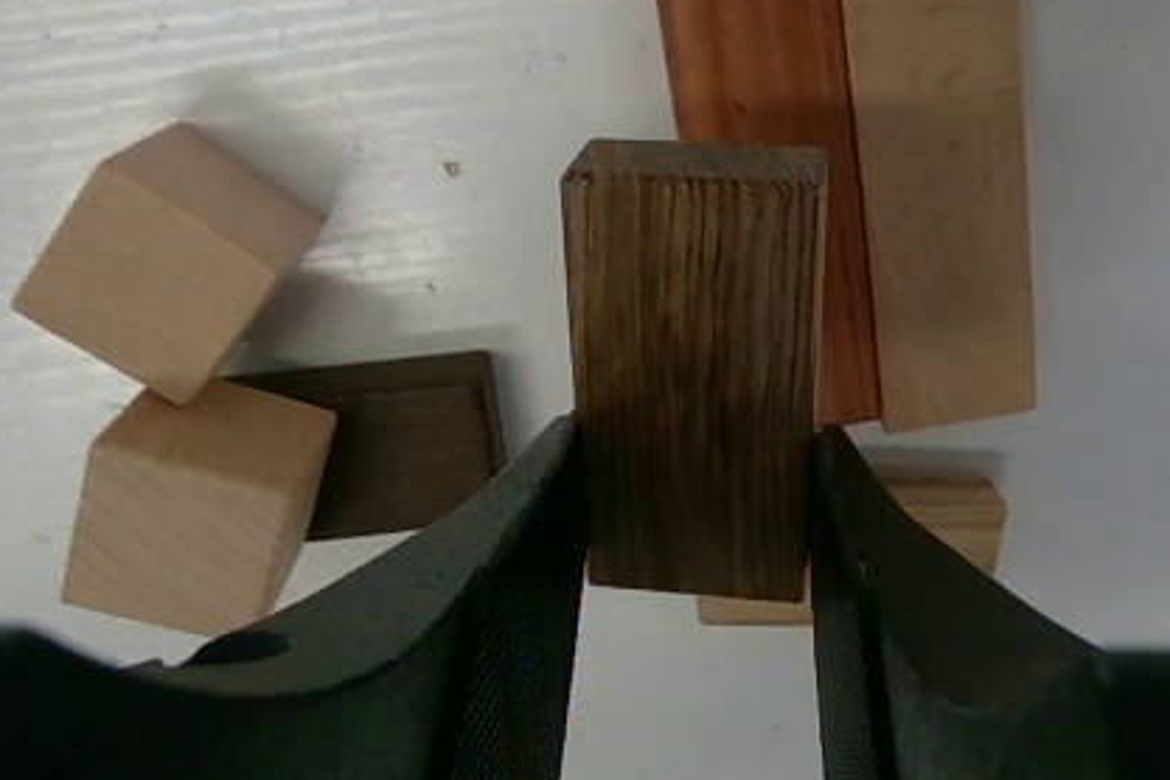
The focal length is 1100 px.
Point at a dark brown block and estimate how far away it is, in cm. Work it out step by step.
Pixel: (694, 354)
Edge pixels: (574, 365), (815, 376)
Size in pixels = √((815 - 574)² + (376 - 365)²) = 241 px
Physical size ≈ 2.9 cm
Depth = focal length × physical size / size in pixels = 1100 × 2.9 / 241 = 13.2 cm
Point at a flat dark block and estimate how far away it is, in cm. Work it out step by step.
Pixel: (413, 439)
Edge pixels: (363, 364), (385, 531)
Size in pixels = √((385 - 363)² + (531 - 364)²) = 168 px
Physical size ≈ 3.1 cm
Depth = focal length × physical size / size in pixels = 1100 × 3.1 / 168 = 20.3 cm
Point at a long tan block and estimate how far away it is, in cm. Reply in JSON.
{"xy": [941, 172], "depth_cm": 18.9}
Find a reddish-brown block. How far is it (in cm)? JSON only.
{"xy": [747, 46], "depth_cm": 17.9}
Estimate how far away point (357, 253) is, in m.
0.20
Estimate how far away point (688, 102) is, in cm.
18.1
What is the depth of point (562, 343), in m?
0.21
